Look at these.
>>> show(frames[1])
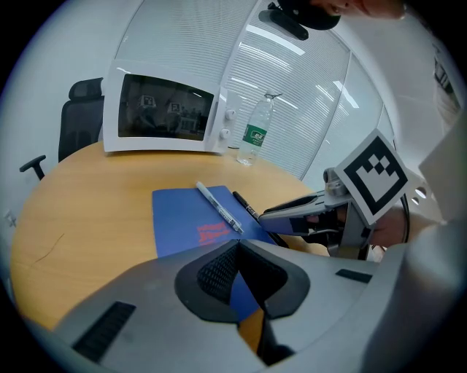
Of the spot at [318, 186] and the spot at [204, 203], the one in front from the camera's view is the spot at [204, 203].
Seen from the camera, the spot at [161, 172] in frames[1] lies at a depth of 0.227 metres.
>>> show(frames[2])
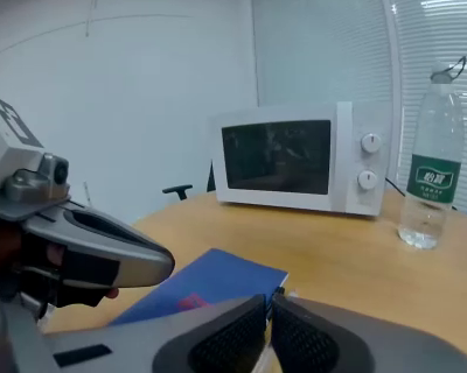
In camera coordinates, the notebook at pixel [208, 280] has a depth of 0.233 metres.
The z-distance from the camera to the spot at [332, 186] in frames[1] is 0.099 metres.
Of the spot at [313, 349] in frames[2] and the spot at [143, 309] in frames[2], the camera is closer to the spot at [313, 349] in frames[2].
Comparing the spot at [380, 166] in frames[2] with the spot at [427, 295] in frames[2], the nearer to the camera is the spot at [427, 295] in frames[2].
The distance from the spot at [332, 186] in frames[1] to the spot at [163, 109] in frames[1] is 0.393 metres.
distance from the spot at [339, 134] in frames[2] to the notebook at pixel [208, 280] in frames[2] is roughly 0.346 metres
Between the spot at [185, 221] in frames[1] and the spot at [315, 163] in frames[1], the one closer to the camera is the spot at [185, 221] in frames[1].
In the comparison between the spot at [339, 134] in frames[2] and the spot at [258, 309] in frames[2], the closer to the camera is the spot at [258, 309] in frames[2].
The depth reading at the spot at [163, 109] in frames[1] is 0.234 metres.
